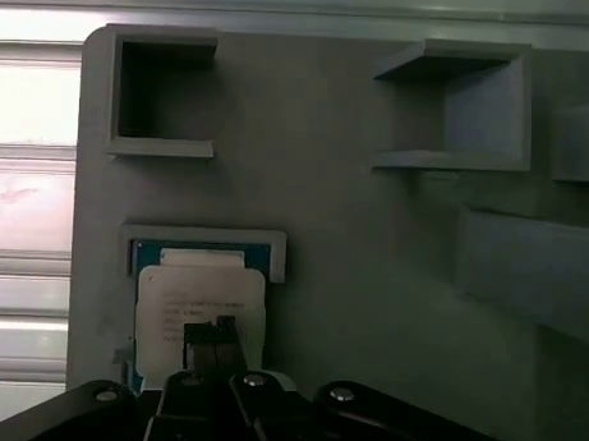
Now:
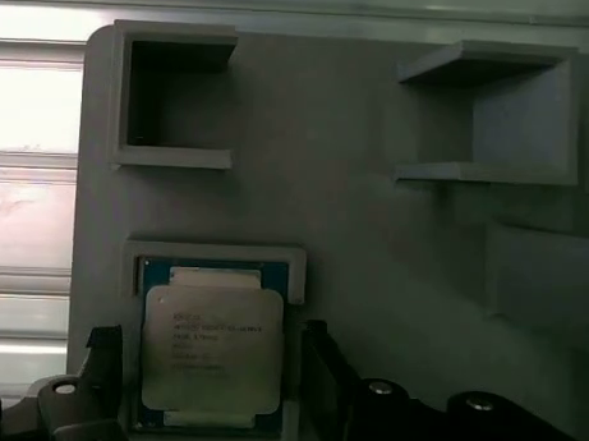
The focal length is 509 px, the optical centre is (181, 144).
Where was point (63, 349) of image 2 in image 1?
[65, 326]
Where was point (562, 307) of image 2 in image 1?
[519, 282]
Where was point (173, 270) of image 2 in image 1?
[163, 251]
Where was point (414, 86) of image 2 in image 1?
[390, 81]
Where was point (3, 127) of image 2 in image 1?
[8, 121]
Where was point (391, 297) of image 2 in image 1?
[368, 276]
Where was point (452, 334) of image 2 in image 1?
[425, 311]
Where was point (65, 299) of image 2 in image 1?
[66, 280]
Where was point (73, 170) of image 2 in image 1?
[72, 161]
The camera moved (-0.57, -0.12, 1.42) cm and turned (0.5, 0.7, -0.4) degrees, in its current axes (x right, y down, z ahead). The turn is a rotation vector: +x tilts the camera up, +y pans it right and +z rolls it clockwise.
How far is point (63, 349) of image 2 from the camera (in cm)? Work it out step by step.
Same point in image 1: (65, 326)
Lens distortion: small
Corrected for the turn = (65, 326) rotated by (-0.5, -0.7, 0.4) degrees = (57, 331)
Disparity in y = 331 - 349 = -18 px
Pixels from centre = 331 - 144 = 187 px
Depth = (focal length * move down - pixels from centre * move ahead) / disparity = (509 * (-0.12) - 187 * 1.42) / (-18) = (-61.08 - 265.54) / (-18) = -326.62 / (-18) = 18.1 cm
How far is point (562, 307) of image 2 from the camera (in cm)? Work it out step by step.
Same point in image 1: (519, 282)
Lens distortion: too large to triangulate
Depth ~ 14.2 cm
